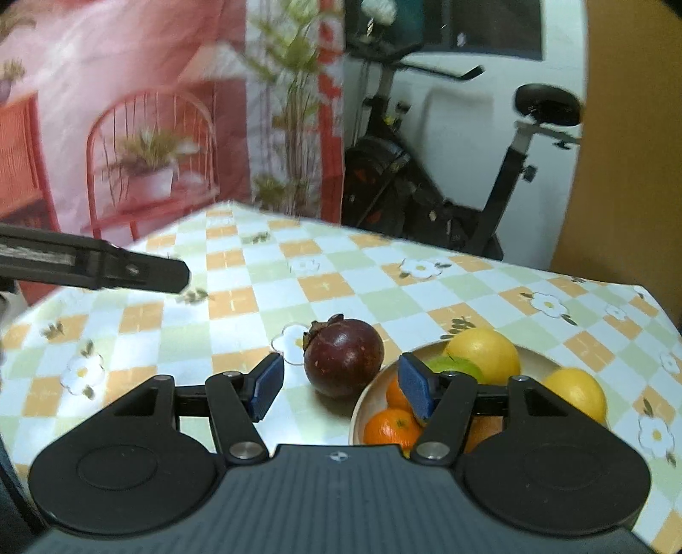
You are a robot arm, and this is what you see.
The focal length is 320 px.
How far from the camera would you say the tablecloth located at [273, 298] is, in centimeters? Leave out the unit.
35.2
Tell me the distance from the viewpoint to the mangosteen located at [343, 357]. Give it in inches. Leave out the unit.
8.3
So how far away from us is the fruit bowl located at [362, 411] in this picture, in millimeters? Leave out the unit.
200
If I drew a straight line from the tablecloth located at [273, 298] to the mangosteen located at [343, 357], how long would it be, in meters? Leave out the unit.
0.164
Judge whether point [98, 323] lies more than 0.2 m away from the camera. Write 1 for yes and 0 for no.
1
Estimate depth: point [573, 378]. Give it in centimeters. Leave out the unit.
17.1
